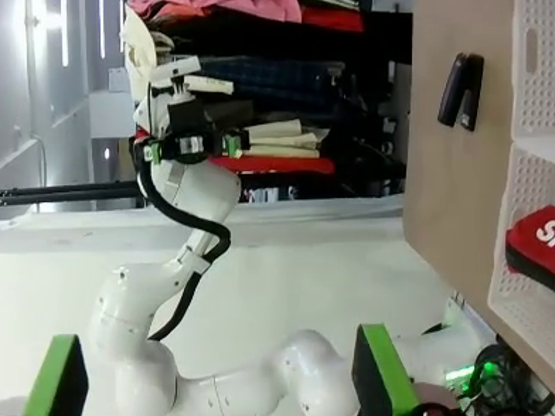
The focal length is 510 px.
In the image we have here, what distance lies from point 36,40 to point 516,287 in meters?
3.930

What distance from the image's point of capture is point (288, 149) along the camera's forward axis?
6.379 feet

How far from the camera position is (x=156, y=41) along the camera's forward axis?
172.4cm

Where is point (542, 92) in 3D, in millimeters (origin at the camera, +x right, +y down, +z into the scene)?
(316, -131, 541)

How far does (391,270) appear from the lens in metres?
2.134

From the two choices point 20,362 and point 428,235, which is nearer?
point 428,235

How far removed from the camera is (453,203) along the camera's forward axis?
0.841 meters

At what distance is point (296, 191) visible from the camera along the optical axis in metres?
2.698

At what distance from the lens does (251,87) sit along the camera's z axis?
1.772 metres

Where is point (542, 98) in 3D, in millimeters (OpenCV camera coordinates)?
(317, -125, 543)

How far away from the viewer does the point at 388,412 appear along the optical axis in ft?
0.349

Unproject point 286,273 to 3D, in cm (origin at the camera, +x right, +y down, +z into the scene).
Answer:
(3.9, 25.7, 200.3)

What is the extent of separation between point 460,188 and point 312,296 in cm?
133.0

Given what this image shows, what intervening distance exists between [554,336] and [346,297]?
5.290 ft

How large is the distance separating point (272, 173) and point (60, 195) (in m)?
0.938

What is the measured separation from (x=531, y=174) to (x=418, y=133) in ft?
1.303

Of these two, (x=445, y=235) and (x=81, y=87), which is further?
(x=81, y=87)

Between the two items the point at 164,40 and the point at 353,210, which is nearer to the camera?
the point at 164,40

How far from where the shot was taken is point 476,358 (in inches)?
36.80

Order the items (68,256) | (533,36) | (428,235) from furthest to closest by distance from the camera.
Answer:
(68,256) > (428,235) > (533,36)

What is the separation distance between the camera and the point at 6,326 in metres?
1.703

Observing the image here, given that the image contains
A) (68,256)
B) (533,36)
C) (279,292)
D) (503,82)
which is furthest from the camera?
(279,292)

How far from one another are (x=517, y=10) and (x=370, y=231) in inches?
65.38
